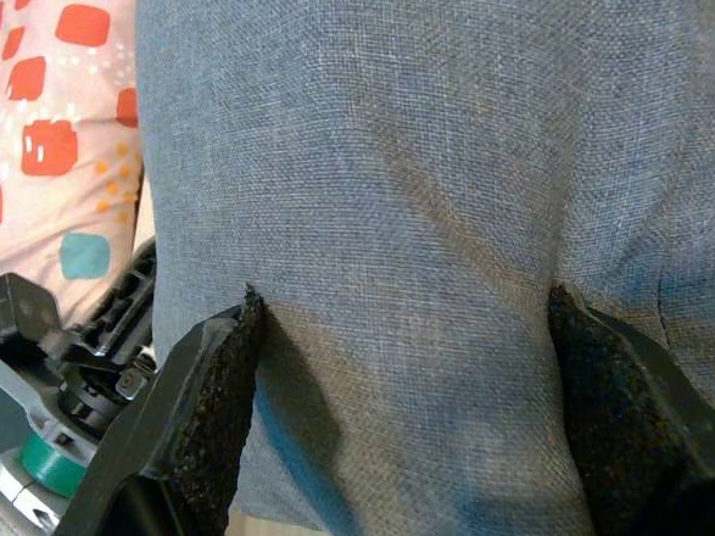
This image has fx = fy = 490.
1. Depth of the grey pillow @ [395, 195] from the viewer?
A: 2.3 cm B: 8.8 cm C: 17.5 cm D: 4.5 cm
B
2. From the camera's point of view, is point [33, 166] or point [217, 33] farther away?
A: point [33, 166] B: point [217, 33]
A
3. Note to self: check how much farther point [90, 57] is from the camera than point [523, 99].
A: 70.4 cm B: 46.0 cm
B
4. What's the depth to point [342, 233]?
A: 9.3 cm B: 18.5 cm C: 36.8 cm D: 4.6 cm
A
